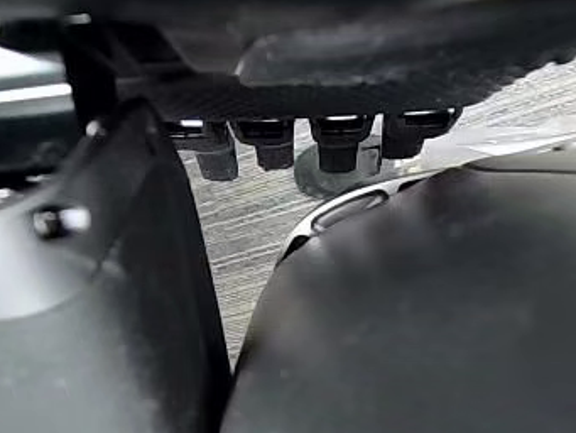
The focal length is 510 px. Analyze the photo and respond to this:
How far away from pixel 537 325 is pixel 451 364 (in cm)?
1.2

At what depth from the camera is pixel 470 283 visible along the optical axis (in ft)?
0.24

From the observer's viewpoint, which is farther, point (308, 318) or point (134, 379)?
point (308, 318)

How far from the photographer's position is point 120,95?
0.242 feet

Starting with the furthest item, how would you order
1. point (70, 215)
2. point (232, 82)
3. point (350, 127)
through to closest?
point (350, 127)
point (232, 82)
point (70, 215)

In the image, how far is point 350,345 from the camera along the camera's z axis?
7.3 cm

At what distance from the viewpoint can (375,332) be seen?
73 millimetres

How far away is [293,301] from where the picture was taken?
0.285 feet

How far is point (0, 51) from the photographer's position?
2.07 inches

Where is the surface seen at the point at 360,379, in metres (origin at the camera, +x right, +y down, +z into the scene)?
(0.010, 0.022, 0.067)

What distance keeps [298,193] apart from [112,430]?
23.70 inches

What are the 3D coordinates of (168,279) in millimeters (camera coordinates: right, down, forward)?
(-14, 7, 60)

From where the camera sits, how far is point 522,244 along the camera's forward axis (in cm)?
7.7

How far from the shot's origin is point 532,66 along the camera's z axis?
0.06 m

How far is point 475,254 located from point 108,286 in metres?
0.06

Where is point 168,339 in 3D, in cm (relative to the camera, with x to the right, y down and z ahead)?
(-1.4, 1.4, 5.9)

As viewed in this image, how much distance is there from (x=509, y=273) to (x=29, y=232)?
0.06 m

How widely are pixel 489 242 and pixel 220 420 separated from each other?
5.0cm

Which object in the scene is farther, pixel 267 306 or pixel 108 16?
pixel 267 306

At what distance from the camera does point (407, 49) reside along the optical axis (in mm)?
56

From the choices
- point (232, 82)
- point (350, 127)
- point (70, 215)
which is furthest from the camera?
point (350, 127)

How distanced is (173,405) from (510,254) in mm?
53
